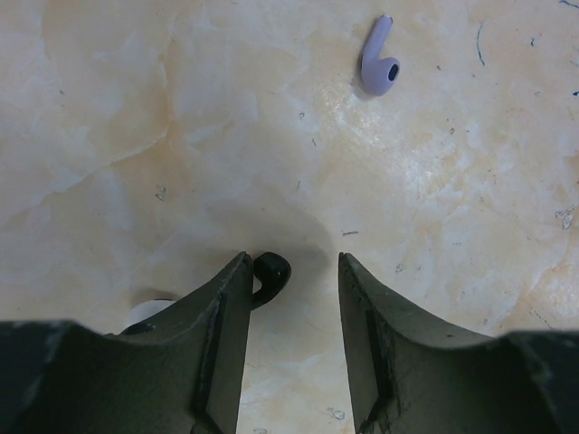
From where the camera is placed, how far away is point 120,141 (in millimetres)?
135

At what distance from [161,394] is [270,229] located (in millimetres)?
99

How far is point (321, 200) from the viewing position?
6.09 inches

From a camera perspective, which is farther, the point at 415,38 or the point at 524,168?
the point at 524,168

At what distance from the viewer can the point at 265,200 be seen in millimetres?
150

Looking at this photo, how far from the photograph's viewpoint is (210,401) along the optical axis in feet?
0.27

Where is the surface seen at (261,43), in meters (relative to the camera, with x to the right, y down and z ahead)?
(-0.013, -0.069, 0.140)

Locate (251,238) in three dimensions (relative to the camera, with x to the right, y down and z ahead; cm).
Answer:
(-1.8, 0.9, 15.2)

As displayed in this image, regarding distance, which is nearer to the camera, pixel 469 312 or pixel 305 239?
pixel 305 239

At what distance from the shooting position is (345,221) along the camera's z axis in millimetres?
158

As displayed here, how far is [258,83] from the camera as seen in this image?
0.14 meters

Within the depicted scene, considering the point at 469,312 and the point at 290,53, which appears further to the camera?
the point at 469,312

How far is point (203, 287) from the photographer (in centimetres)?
10.7

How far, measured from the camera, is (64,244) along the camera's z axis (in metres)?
0.14

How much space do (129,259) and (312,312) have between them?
8.2 cm

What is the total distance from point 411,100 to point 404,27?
0.100ft

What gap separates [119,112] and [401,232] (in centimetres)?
12.9
